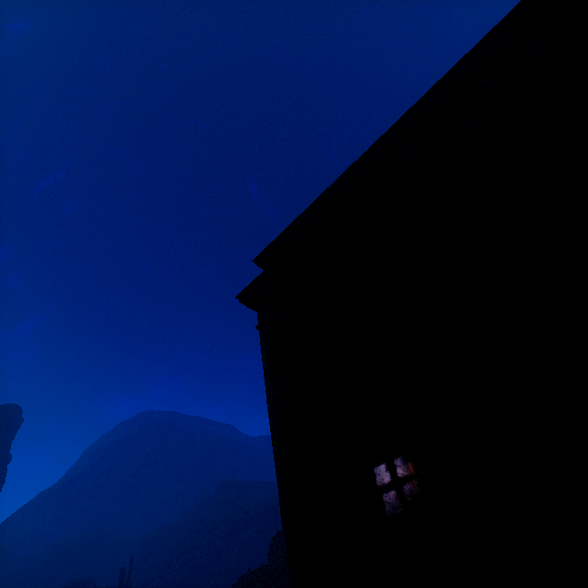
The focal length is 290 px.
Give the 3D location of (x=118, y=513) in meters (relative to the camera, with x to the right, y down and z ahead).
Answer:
(-45.36, 56.78, 76.19)

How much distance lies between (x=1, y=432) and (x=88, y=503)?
3684 cm

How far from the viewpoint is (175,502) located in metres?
77.6

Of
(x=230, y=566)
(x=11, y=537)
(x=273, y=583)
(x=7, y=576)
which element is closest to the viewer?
(x=273, y=583)

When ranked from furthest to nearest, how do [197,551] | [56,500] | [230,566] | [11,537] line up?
[56,500]
[11,537]
[197,551]
[230,566]

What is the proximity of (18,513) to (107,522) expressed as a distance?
25.8 meters

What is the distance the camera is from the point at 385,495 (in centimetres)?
673

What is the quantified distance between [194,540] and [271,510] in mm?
13827

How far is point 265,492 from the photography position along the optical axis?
6700 centimetres

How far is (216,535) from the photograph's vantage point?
50.5m

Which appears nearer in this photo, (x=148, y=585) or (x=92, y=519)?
(x=148, y=585)

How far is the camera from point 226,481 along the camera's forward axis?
64.9 metres

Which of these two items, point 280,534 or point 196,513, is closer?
point 280,534

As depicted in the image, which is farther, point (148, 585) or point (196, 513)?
point (196, 513)

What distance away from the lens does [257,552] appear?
46156mm

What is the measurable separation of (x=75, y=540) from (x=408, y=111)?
88138 millimetres

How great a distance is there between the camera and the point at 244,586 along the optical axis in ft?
67.1

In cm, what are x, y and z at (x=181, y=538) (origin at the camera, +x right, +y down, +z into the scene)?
(-2003, 4357, 5231)

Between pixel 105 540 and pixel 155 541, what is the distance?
14.8m

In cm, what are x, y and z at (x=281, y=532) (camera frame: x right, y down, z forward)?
(-108, 2067, 2548)

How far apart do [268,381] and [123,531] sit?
92569mm

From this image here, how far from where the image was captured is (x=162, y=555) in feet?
166

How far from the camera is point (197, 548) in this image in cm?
4909
